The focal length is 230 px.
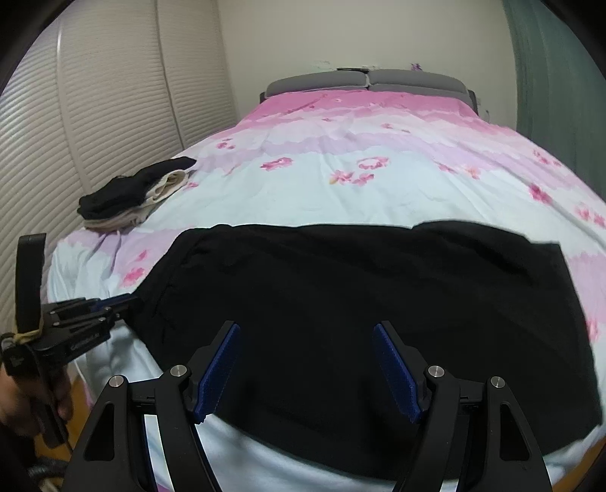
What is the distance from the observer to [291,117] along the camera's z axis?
1090 mm

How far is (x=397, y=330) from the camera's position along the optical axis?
175mm

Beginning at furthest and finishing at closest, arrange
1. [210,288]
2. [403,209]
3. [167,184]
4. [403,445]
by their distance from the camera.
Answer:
1. [167,184]
2. [403,209]
3. [210,288]
4. [403,445]

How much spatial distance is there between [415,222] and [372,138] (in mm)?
330

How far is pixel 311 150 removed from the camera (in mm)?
506

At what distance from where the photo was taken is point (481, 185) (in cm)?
31.8

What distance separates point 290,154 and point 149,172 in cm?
35.3

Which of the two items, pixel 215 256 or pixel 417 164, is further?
pixel 417 164

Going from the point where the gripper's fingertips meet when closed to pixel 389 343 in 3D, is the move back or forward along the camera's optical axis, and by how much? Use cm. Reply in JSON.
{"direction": "back", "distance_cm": 3.7}

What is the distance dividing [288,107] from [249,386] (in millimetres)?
1543

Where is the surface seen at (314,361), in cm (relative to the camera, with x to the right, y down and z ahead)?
(0.6, 7.7, 16.6)

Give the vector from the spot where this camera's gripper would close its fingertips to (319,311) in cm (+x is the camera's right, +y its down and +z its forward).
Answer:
(1.0, 0.8, 7.0)

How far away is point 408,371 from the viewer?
2.92 inches

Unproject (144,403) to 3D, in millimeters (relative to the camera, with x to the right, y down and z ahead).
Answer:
(-58, 51, 57)

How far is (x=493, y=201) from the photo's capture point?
28.1 centimetres

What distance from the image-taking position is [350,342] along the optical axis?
0.571 feet

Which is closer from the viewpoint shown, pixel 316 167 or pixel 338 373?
pixel 338 373

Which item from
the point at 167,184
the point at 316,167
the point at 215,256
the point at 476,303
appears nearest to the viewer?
the point at 476,303

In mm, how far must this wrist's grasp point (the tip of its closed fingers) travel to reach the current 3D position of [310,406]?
67

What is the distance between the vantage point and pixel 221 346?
0.298 ft

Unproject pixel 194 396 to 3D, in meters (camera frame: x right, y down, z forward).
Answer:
(-0.038, 0.046, 0.063)

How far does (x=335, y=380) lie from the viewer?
15.3 centimetres

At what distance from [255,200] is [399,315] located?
0.294 m

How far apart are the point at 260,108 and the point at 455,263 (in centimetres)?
162.1

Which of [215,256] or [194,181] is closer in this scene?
[215,256]

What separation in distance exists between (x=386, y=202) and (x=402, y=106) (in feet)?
3.870

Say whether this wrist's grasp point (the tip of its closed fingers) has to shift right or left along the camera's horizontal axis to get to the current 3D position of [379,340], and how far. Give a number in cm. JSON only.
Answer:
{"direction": "right", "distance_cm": 3.4}
